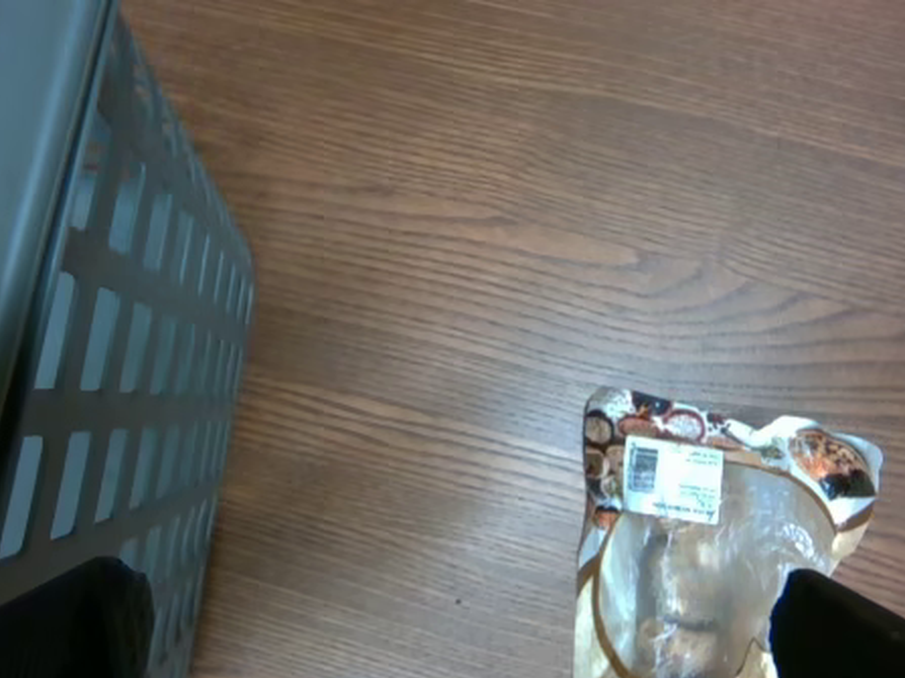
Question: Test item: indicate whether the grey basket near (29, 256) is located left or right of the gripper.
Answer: left

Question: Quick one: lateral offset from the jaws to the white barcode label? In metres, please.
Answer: 0.111m to the right

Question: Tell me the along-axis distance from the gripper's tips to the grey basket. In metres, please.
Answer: about 0.028m

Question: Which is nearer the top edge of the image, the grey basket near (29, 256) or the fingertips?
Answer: the grey basket near (29, 256)

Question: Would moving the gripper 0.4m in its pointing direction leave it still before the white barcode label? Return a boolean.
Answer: false

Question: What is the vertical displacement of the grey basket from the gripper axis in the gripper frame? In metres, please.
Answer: 0.043m up

